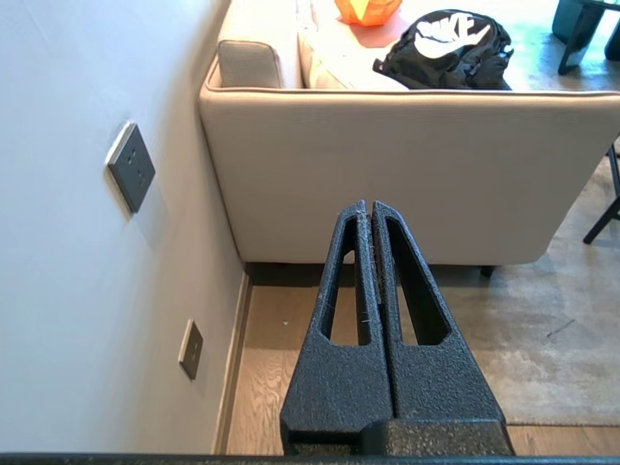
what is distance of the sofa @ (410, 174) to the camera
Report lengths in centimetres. 91.4 centimetres
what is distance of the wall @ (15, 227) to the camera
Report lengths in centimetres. 35.8 centimetres
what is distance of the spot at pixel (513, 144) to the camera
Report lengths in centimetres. 84.1 centimetres
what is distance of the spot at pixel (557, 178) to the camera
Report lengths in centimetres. 90.0 centimetres
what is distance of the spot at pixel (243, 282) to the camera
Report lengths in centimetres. 125.4 centimetres
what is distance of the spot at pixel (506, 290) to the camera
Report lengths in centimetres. 125.6 centimetres
